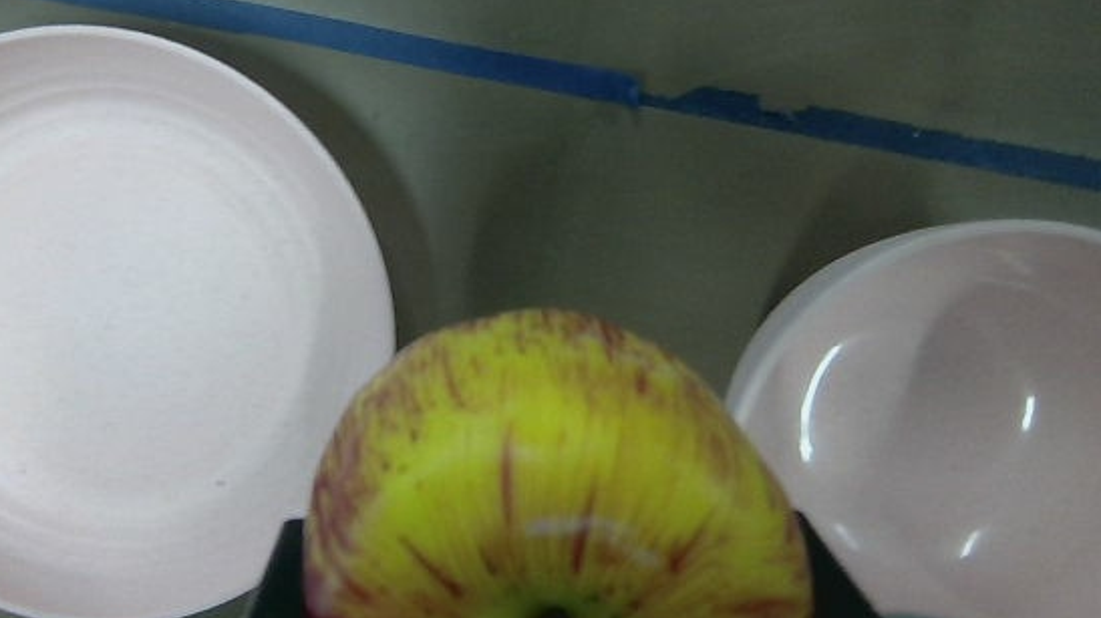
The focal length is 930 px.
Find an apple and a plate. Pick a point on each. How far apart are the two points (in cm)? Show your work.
Apple: pixel (548, 520), depth: about 11.4 cm
Plate: pixel (105, 313), depth: about 32.4 cm
Offset across the image: about 13.6 cm
Depth offset = 32.4 - 11.4 = 21.0 cm
Total distance = sqrt(offset across the image^2 + depth offset^2) = sqrt(13.6^2 + 21.0^2) = 25.0 cm
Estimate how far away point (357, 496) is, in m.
0.122
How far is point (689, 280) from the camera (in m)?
0.320
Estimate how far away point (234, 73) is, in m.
0.287
